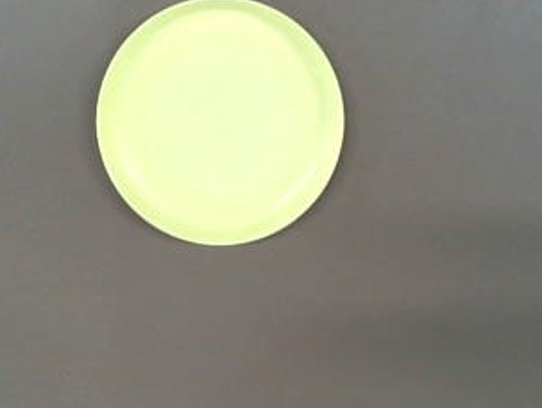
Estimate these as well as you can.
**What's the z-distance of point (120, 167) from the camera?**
Point (120, 167) is at a depth of 52.8 cm.

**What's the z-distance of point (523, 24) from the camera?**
Point (523, 24) is at a depth of 53.8 cm.

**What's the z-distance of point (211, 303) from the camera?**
Point (211, 303) is at a depth of 56.2 cm.

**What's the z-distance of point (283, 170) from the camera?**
Point (283, 170) is at a depth of 53.9 cm.

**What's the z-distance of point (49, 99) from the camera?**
Point (49, 99) is at a depth of 52.5 cm.

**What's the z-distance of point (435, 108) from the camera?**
Point (435, 108) is at a depth of 54.5 cm.

